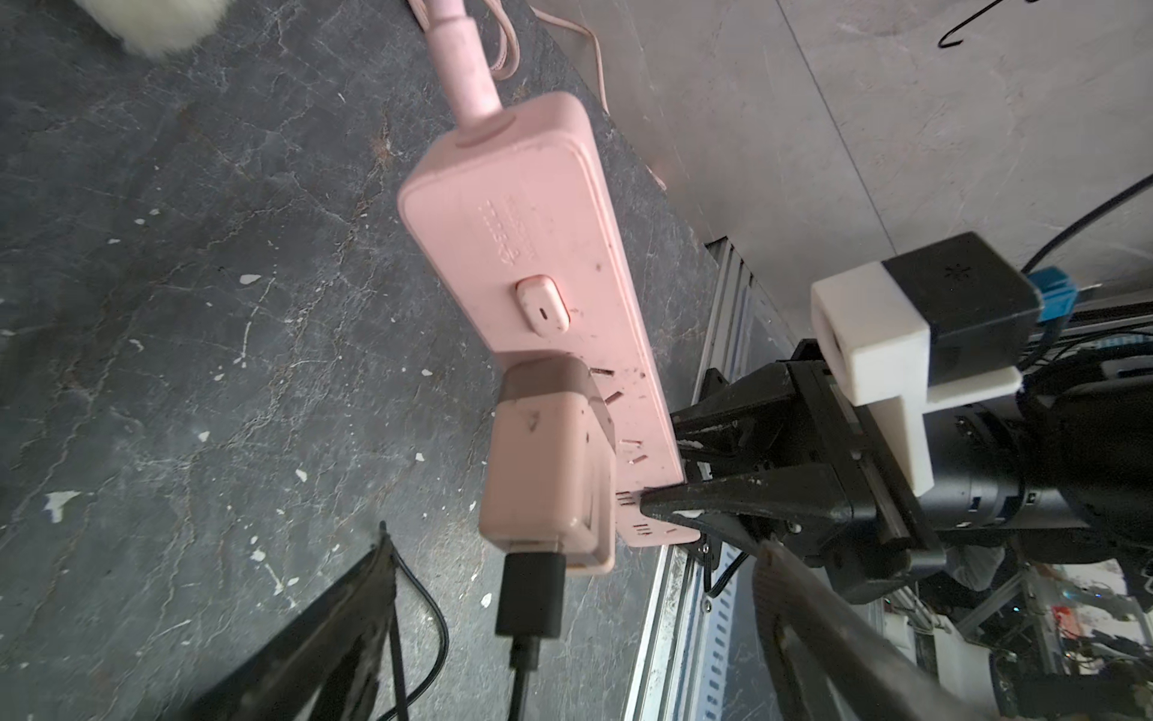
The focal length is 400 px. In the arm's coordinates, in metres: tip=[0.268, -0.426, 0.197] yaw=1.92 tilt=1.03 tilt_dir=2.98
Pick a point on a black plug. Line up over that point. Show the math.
Black plug: at (529, 593)
Going straight down, the gripper lands at: (574, 572)
Gap right in the image ≈ -0.014 m
Gap up in the image ≈ -0.002 m
Image right, in the arm's axes = (cos(yaw), sin(yaw)) = (cos(1.92), sin(1.92)) = (-0.342, 0.940)
Image up, in the arm's axes = (-sin(yaw), cos(yaw)) = (-0.940, -0.342)
Move = gap right · image right + gap up · image up = -0.014 · (-0.342, 0.940) + (-0.002) · (-0.940, -0.342) = (0.007, -0.012) m
Target = tip + move = (0.268, -0.426) + (0.007, -0.012) = (0.275, -0.438) m
Distance to move = √(0.007² + (-0.012)²) = 0.014 m
Lined up before the move (within 0.02 m)? 0.014 < 0.02, so yes
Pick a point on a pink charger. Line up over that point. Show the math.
Pink charger: at (541, 476)
Going straight down, the gripper lands at: (574, 572)
Gap right in the image ≈ -0.014 m
Gap up in the image ≈ 0.019 m
Image right, in the arm's axes = (cos(yaw), sin(yaw)) = (cos(1.92), sin(1.92)) = (-0.342, 0.940)
Image up, in the arm's axes = (-sin(yaw), cos(yaw)) = (-0.940, -0.342)
Move = gap right · image right + gap up · image up = -0.014 · (-0.342, 0.940) + 0.019 · (-0.940, -0.342) = (-0.013, -0.020) m
Target = tip + move = (0.268, -0.426) + (-0.013, -0.020) = (0.255, -0.446) m
Distance to move = √((-0.013)² + (-0.020)²) = 0.024 m
Lined up before the move (within 0.02 m)? 0.024 ≥ 0.02, so no
